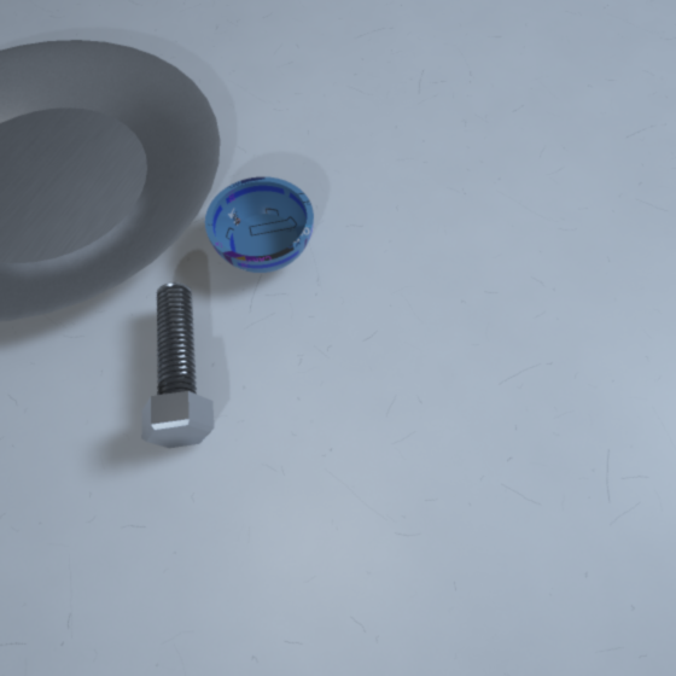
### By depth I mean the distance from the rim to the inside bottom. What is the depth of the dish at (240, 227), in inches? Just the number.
0.7

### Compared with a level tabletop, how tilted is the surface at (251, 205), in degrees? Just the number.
62

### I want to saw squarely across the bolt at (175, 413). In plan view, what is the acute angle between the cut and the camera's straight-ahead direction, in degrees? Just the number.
81

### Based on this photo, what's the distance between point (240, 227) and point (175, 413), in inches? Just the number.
4.3

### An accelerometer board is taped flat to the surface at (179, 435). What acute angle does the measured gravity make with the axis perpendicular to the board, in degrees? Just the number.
90

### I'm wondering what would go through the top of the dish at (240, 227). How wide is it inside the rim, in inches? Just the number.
1.8

